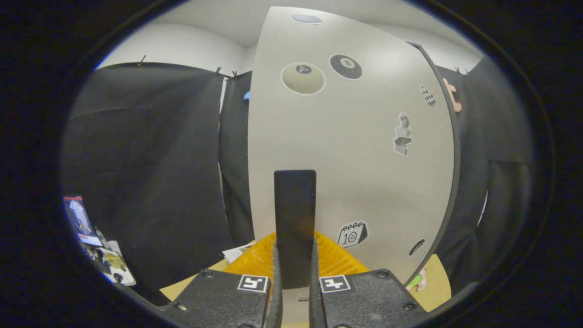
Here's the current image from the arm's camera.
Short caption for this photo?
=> Gripper facing a stickered white panel
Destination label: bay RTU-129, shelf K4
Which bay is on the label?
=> RTU-129
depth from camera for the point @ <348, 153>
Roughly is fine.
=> Roughly 0.18 metres.
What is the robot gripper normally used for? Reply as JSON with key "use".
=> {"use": "grasping and holding objects"}
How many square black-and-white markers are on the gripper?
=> Two
